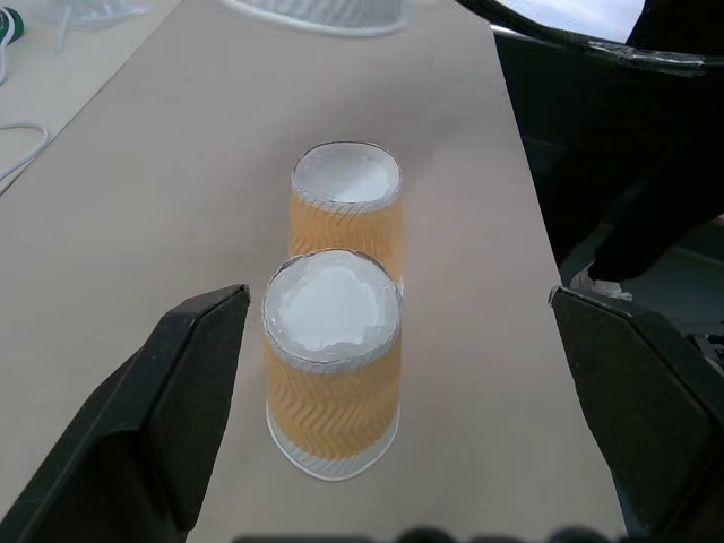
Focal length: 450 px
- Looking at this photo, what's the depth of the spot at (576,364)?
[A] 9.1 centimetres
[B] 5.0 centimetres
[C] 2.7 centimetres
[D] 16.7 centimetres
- A
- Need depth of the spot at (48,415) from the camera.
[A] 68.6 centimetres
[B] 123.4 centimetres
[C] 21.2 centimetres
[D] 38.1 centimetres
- C
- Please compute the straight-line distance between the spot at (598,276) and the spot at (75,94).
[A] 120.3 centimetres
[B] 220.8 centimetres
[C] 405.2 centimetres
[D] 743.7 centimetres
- A
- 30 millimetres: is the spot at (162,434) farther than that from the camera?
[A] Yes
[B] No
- A
